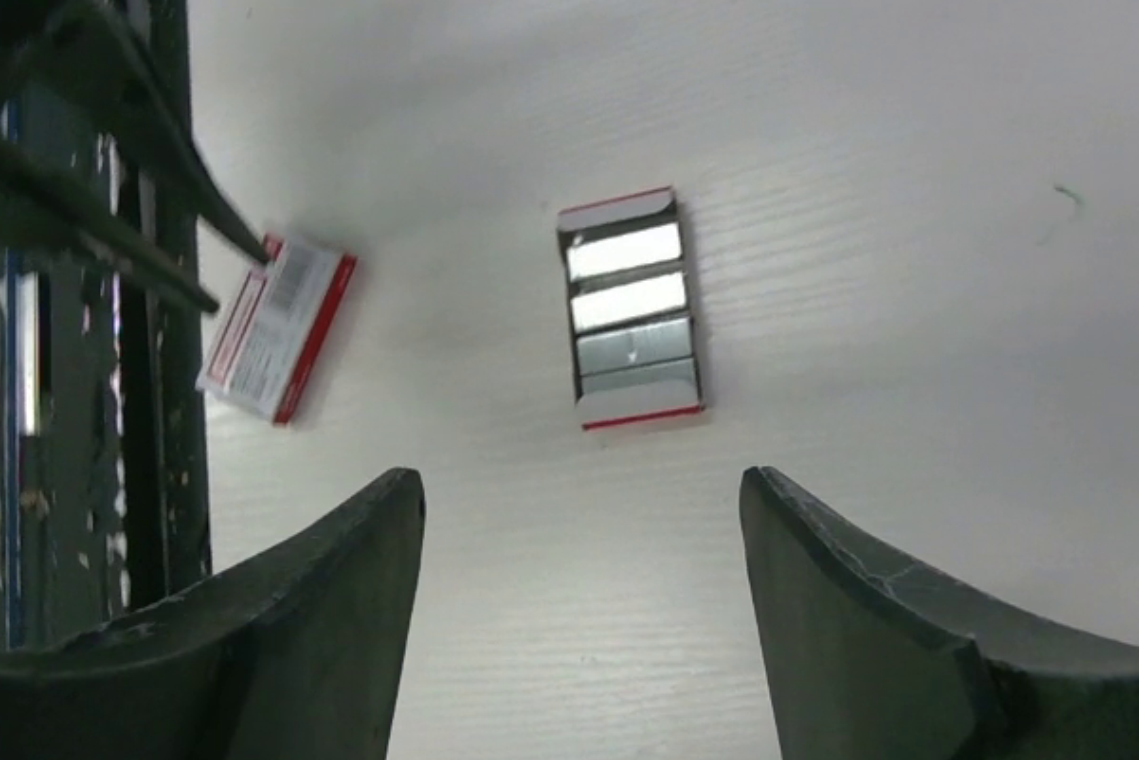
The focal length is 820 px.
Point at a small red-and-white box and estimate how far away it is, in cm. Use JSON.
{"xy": [277, 319], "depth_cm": 29.9}
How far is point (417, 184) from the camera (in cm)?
29.9
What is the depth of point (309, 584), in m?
0.09
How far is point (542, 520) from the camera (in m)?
0.27
